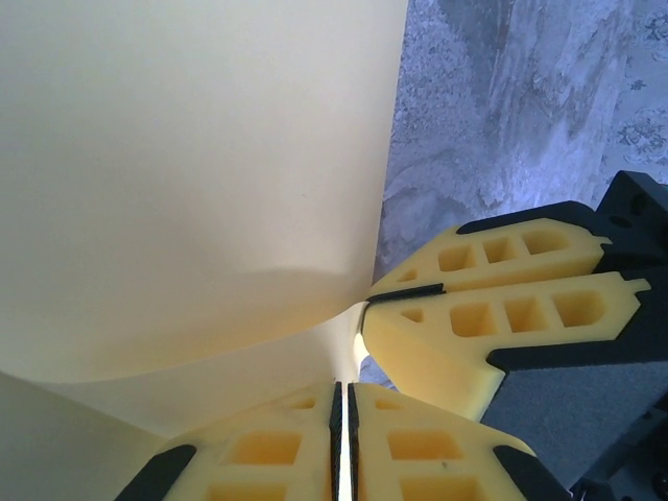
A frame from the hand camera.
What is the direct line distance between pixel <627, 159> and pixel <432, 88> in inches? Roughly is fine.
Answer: About 19 inches.
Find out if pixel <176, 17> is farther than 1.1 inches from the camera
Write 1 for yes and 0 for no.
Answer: 1
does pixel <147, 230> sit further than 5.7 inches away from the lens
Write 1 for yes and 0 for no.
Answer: 0
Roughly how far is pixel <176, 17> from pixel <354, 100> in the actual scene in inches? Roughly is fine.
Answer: About 2 inches.
